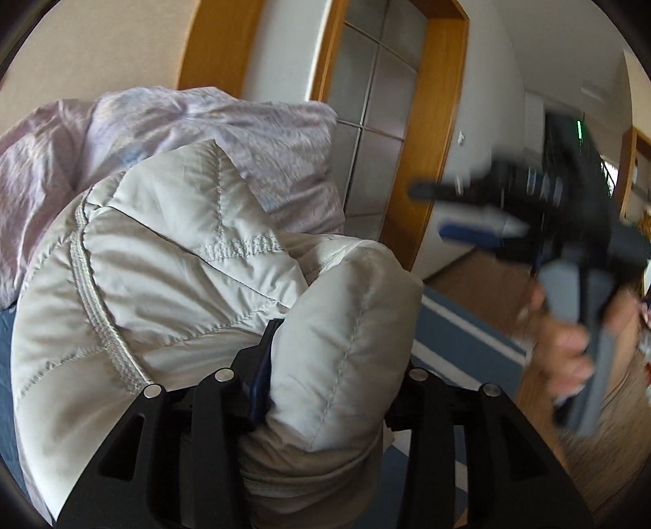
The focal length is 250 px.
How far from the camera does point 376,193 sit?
1.452m

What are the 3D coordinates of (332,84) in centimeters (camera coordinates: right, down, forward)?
(3.3, -78.6, 88.9)

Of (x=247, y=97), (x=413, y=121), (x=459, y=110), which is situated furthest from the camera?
(x=413, y=121)

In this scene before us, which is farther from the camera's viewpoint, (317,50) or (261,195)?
(317,50)

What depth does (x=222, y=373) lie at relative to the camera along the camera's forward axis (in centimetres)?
7.2

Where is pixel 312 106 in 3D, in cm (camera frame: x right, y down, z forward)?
(-3.1, -39.7, 54.1)

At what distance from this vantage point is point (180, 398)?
66mm

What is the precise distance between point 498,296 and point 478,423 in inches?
124.06

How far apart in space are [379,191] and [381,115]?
0.464 m

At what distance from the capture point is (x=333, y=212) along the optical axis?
60.7 cm

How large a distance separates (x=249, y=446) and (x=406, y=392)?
53 millimetres

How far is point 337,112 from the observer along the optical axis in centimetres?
98.8

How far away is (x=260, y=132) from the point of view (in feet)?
1.409

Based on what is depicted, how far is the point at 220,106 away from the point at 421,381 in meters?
0.480

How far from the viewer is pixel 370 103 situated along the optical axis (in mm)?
1068

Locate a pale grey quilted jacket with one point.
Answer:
[171,268]

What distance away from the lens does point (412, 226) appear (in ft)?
4.803

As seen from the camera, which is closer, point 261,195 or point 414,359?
point 414,359
